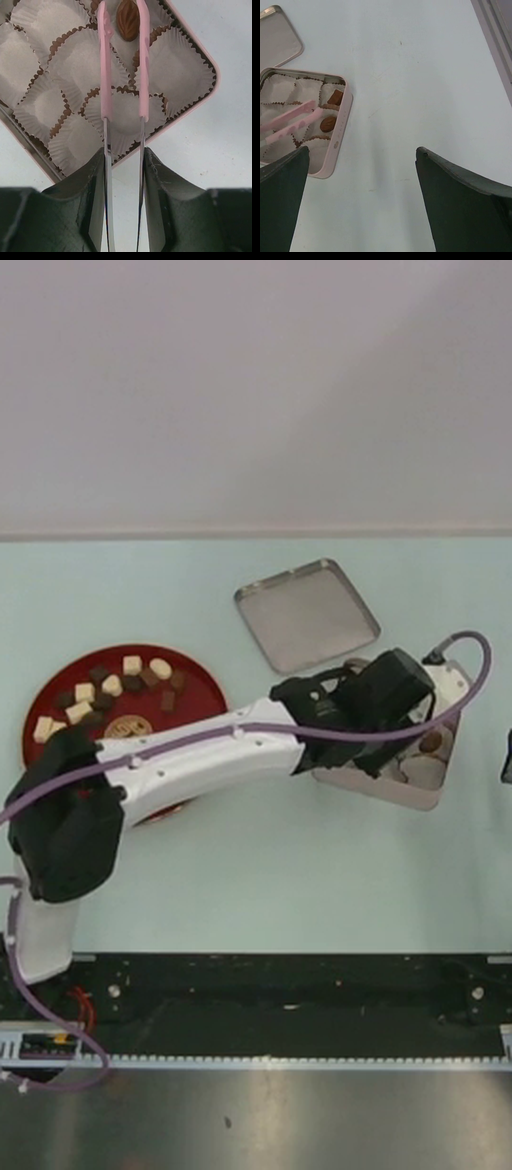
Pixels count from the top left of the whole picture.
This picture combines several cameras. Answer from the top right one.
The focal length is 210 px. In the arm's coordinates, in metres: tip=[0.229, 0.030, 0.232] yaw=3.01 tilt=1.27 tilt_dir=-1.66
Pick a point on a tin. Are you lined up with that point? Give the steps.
Tin: pixel (341, 126)
Where the gripper would land if lowered vertically: (381, 184)
Error right in the image ≈ -0.066 m
Error up in the image ≈ 0.096 m
Image right, in the arm's axes = (cos(yaw), sin(yaw)) = (cos(3.01), sin(3.01)) = (-0.991, 0.131)
Image up, in the arm's axes = (-sin(yaw), cos(yaw)) = (-0.131, -0.991)
Move = error right · image right + error up · image up = -0.066 · (-0.991, 0.131) + 0.096 · (-0.131, -0.991) = (0.053, -0.104) m
Goal = tip + move = (0.229, 0.030) + (0.053, -0.104) = (0.282, -0.074) m
Length of the move = √(0.053² + (-0.104)²) = 0.117 m
Lined up (within 0.02 m)? 0.117 ≥ 0.02, so no
